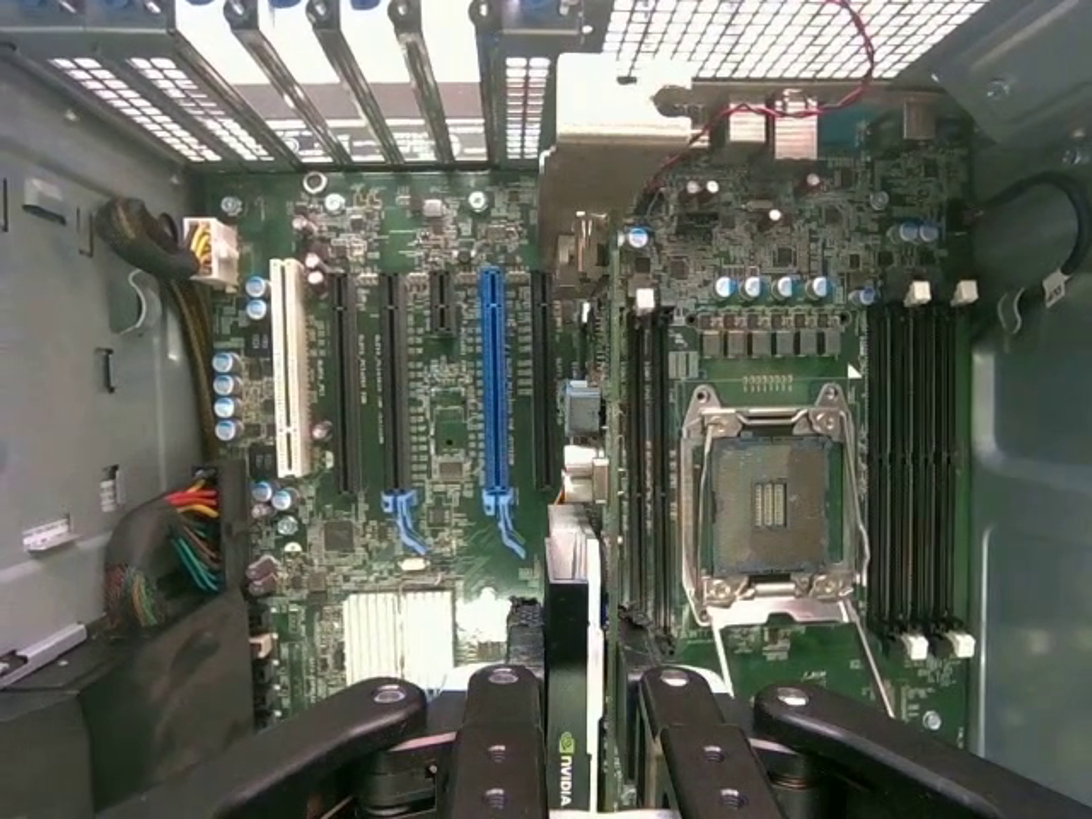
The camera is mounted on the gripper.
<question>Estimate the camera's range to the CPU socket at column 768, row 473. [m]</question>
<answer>Approximately 0.286 m.</answer>
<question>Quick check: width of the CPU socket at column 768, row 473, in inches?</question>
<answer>Approximately 3.1 in.</answer>
